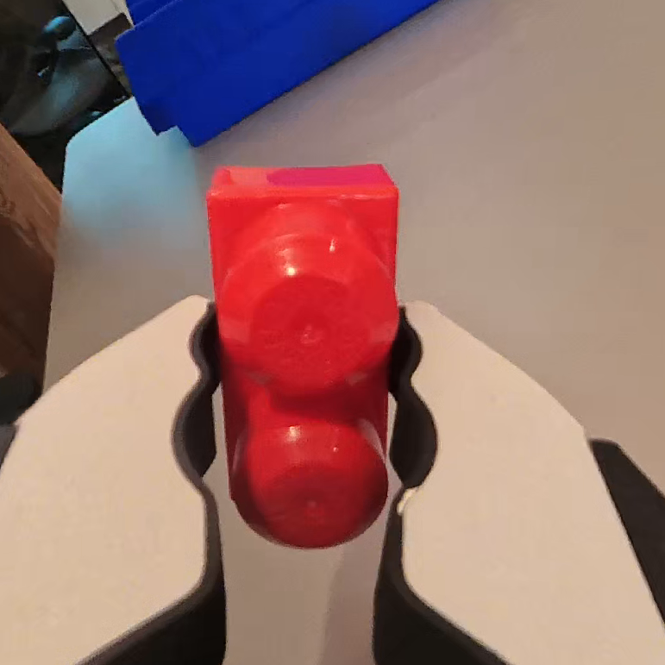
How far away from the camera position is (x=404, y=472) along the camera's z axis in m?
0.106

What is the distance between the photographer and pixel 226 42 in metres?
0.521

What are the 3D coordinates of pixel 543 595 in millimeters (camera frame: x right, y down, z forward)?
(22, 27, 71)

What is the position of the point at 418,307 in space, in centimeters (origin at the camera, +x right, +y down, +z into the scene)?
(1.5, -0.4, 12.5)

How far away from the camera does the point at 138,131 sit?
671mm

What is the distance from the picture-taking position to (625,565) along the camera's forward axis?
76 millimetres

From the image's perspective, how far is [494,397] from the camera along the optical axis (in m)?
0.102

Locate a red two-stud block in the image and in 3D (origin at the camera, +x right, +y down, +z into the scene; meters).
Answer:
(305, 338), at (-0.004, 0.001, 0.101)

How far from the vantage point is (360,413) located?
0.380ft

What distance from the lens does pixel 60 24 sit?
2.733 metres

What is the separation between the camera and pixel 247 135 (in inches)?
21.43
